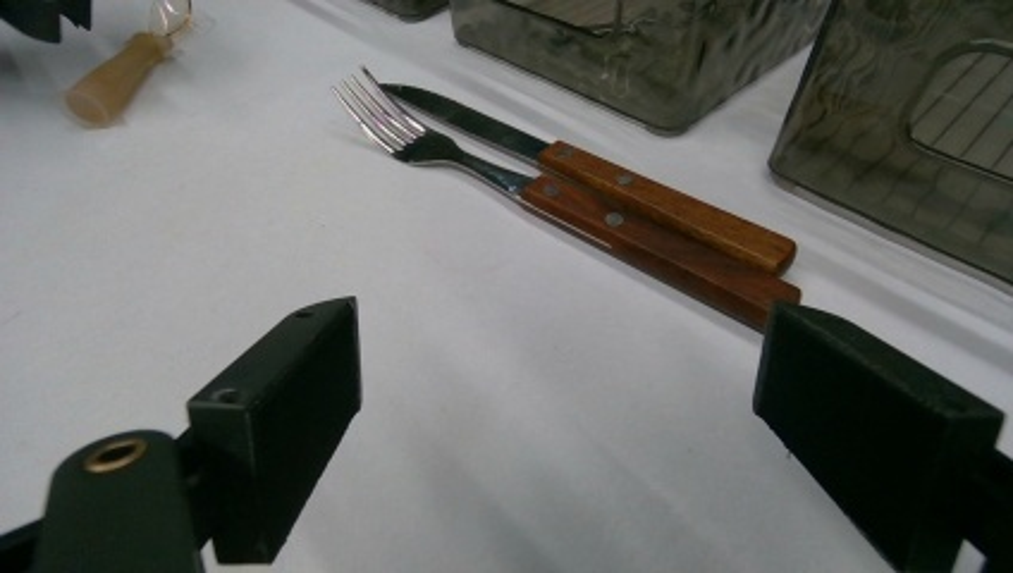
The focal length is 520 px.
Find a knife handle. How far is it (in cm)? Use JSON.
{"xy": [751, 244], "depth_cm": 16.0}
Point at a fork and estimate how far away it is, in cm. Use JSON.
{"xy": [739, 290], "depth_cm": 15.2}
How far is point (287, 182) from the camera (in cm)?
21.7
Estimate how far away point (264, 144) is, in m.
0.24
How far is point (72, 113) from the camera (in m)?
0.25
